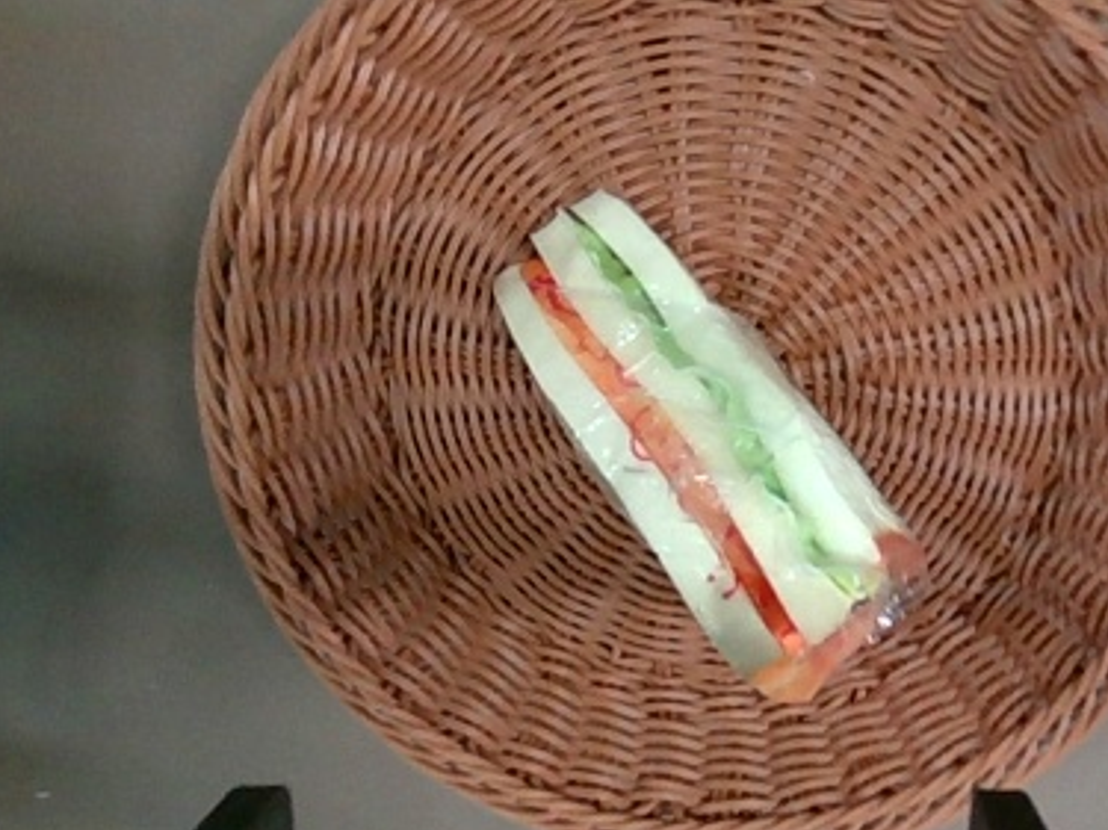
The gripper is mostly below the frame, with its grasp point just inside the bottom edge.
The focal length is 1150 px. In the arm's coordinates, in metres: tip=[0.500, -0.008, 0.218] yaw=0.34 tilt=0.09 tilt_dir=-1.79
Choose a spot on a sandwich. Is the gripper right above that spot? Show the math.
Sandwich: pixel (704, 435)
Where the gripper would land: (692, 553)
Gap right in the image ≈ 0.001 m
Gap up in the image ≈ 0.024 m
Image right, in the arm's axes = (cos(yaw), sin(yaw)) = (cos(0.34), sin(0.34)) = (0.943, 0.333)
Image up, in the arm's axes = (-sin(yaw), cos(yaw)) = (-0.333, 0.943)
Move = gap right * image right + gap up * image up = 0.001 * (0.943, 0.333) + 0.024 * (-0.333, 0.943) = (-0.007, 0.023) m
New position = tip + move = (0.500, -0.008) + (-0.007, 0.023) = (0.493, 0.015) m
Length of the move = sqrt((-0.007)^2 + 0.023^2) = 0.024 m
Lined up (within 0.02 m)? 0.024 >= 0.02, so no
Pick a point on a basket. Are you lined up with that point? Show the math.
Basket: pixel (1047, 158)
Where the gripper would land: (692, 553)
Gap right in the image ≈ 0.096 m
Gap up in the image ≈ 0.088 m
Image right, in the arm's axes = (cos(yaw), sin(yaw)) = (cos(0.34), sin(0.34)) = (0.943, 0.333)
Image up, in the arm's axes = (-sin(yaw), cos(yaw)) = (-0.333, 0.943)
Move = gap right * image right + gap up * image up = 0.096 * (0.943, 0.333) + 0.088 * (-0.333, 0.943) = (0.061, 0.115) m
New position = tip + move = (0.500, -0.008) + (0.061, 0.115) = (0.561, 0.107) m
Length of the move = sqrt(0.061^2 + 0.115^2) = 0.130 m
Lined up (within 0.02 m)? 0.130 >= 0.02, so no
